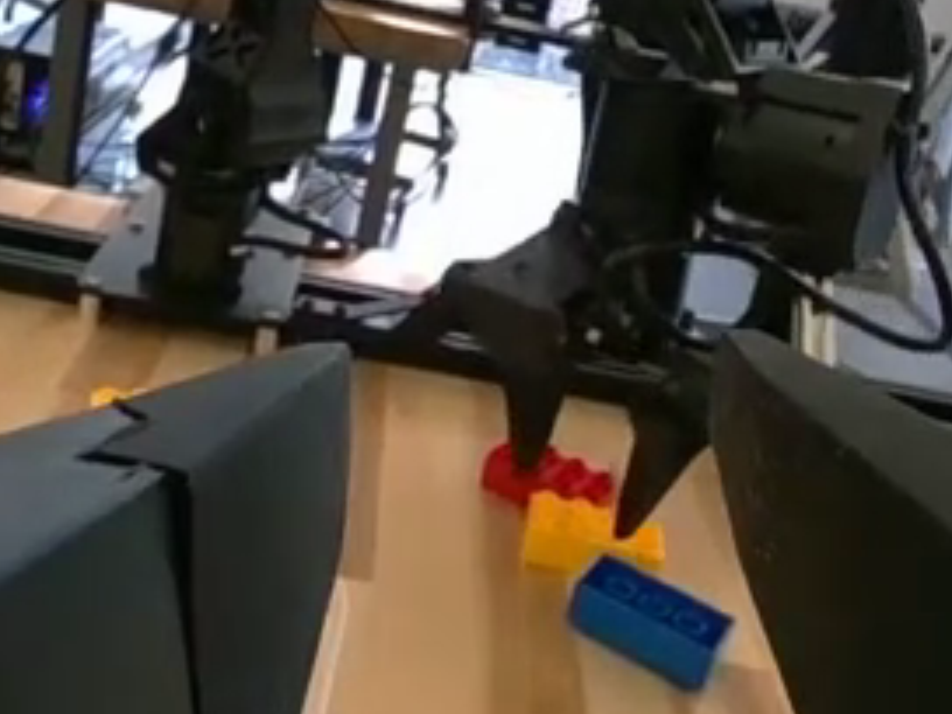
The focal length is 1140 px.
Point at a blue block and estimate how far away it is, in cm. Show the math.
Position in the image: (635, 614)
Edges: (579, 582), (713, 657)
Span in the image = √((713 − 579)² + (657 − 582)²) = 154 px
Physical span ≈ 6.3 cm
Distance from the camera = focal length × physical span / span in the image = 1140 × 6.3 / 154 = 46.6 cm
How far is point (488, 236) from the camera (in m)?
3.159
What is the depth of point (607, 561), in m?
0.520
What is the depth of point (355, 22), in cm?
194.2
